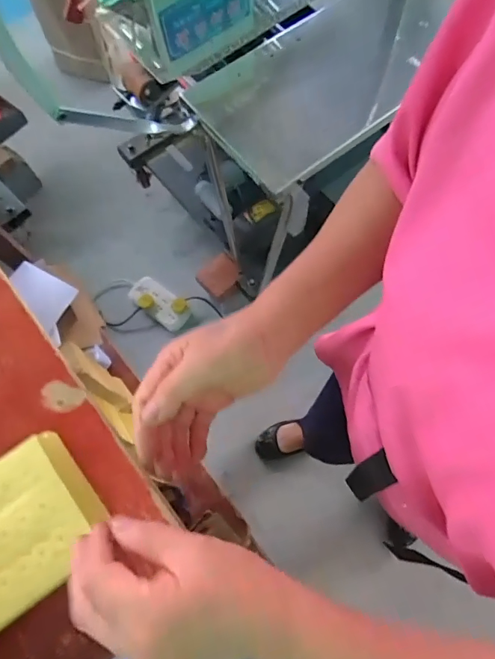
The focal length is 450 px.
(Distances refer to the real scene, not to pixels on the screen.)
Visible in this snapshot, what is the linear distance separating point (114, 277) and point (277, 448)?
0.742 metres

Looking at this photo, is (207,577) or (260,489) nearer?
(207,577)

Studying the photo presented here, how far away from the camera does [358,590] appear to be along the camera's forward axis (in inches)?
42.20

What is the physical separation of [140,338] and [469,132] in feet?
4.161

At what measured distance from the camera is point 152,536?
276 millimetres

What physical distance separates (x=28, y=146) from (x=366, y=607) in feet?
5.484

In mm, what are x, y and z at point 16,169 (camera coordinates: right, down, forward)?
(-737, -510, 1427)

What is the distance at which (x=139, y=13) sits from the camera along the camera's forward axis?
901 mm

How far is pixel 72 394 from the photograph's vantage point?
1.509 feet

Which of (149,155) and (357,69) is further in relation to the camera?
(149,155)

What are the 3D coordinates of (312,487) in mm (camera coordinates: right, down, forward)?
(182, 441, 1244)

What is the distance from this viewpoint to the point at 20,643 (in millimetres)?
393

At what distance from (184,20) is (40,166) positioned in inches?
31.30

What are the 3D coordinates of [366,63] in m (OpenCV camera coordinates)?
(0.247, -0.552, 0.924)

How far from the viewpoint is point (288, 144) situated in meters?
0.977

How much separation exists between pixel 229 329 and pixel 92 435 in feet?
0.713

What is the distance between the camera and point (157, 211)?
60.99 inches

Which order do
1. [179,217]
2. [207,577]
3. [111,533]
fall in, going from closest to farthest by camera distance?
[207,577] < [111,533] < [179,217]

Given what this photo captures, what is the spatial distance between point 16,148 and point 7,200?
0.241m

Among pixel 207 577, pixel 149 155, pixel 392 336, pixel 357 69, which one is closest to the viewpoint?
pixel 207 577

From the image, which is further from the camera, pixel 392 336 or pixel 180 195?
pixel 180 195

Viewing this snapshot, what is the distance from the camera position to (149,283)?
4.723 ft

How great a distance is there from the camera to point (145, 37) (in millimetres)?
969
